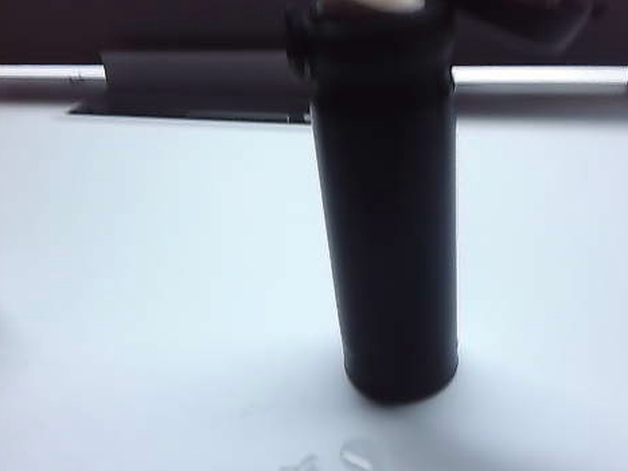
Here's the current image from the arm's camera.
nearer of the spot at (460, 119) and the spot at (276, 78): spot at (460, 119)
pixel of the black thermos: (386, 180)
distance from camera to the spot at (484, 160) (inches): 22
